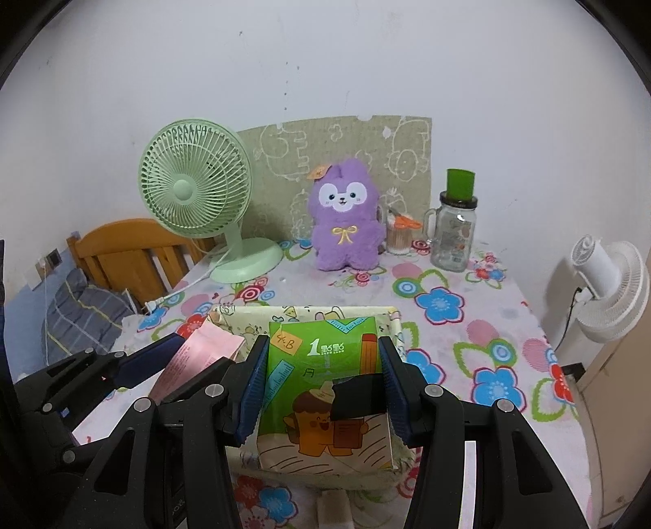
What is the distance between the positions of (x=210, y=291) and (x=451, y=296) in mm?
443

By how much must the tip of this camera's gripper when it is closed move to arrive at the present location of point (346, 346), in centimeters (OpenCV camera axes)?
(0.9, -0.7, -2.4)

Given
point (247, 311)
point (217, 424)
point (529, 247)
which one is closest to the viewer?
point (217, 424)

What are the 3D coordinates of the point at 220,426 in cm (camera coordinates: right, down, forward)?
(-3.2, 4.5, 6.3)

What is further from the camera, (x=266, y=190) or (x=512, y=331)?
(x=266, y=190)

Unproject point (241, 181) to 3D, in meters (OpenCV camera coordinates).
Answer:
(-0.127, -0.152, 0.356)

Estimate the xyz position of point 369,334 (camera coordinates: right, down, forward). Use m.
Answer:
(0.020, 0.025, 0.108)

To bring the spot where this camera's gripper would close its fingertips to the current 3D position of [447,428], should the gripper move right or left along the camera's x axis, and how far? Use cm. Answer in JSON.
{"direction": "right", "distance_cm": 3.4}

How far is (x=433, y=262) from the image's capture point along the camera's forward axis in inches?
17.92

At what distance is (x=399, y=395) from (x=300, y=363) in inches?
1.75

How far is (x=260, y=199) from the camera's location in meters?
0.568

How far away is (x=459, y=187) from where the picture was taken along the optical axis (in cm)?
35.6

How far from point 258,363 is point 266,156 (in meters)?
0.524

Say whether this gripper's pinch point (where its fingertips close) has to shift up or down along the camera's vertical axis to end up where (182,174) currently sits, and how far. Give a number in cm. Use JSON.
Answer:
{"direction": "up", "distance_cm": 19.7}

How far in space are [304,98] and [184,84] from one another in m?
0.320

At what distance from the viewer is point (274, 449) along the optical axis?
0.270 ft

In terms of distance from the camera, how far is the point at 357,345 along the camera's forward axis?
105 mm

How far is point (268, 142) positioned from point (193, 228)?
25.8cm

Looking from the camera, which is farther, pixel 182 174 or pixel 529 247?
pixel 529 247

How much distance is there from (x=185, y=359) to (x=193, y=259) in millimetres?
591

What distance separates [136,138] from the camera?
49.0 centimetres

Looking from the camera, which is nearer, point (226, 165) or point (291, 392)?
point (291, 392)

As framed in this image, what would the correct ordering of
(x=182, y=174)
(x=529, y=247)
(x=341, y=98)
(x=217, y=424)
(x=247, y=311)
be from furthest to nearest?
(x=529, y=247)
(x=341, y=98)
(x=182, y=174)
(x=247, y=311)
(x=217, y=424)

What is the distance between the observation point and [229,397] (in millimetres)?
73

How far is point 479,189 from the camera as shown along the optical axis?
460 millimetres

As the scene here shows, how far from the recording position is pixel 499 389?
0.225 meters

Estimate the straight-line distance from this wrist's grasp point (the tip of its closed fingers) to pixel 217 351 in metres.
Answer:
0.066
